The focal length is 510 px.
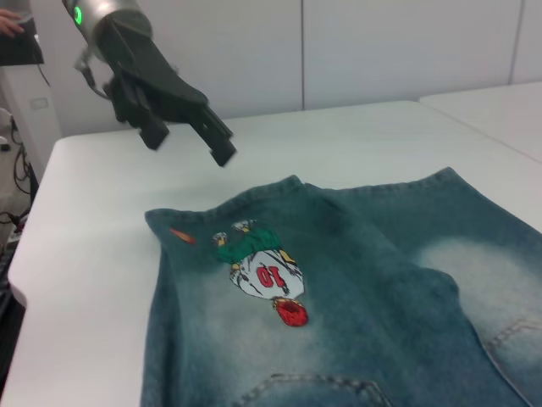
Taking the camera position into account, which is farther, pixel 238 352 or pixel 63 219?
pixel 63 219

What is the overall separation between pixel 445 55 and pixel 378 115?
16.9cm

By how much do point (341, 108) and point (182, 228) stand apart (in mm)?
451

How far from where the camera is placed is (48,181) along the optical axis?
2.083ft

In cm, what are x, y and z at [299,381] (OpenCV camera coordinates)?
(1.5, 11.2, 32.9)

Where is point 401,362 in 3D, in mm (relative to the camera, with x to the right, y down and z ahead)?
(82, 103, 337)

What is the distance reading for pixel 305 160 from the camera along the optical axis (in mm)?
661

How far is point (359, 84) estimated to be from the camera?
85.7 centimetres

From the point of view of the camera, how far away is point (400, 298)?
38.2 centimetres

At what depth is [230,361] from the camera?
0.35 meters

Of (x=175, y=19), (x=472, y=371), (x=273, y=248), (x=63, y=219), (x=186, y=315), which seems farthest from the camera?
(x=175, y=19)

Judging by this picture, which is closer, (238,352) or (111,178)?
(238,352)

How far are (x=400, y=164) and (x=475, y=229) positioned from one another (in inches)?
6.78

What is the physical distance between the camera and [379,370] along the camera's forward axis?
0.33 metres

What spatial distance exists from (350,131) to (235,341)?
1.513ft

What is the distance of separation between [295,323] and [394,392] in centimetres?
8.8

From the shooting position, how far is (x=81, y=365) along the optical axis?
35.0cm

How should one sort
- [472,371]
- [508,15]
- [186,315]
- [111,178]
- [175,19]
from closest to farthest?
[472,371] → [186,315] → [111,178] → [175,19] → [508,15]

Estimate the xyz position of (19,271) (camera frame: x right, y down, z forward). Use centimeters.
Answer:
(-22.7, 5.9, 45.8)

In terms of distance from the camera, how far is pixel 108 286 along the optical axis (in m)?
0.43

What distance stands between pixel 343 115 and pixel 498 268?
0.45 meters

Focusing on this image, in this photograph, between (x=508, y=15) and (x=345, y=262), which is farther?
(x=508, y=15)

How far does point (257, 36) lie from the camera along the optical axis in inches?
30.71
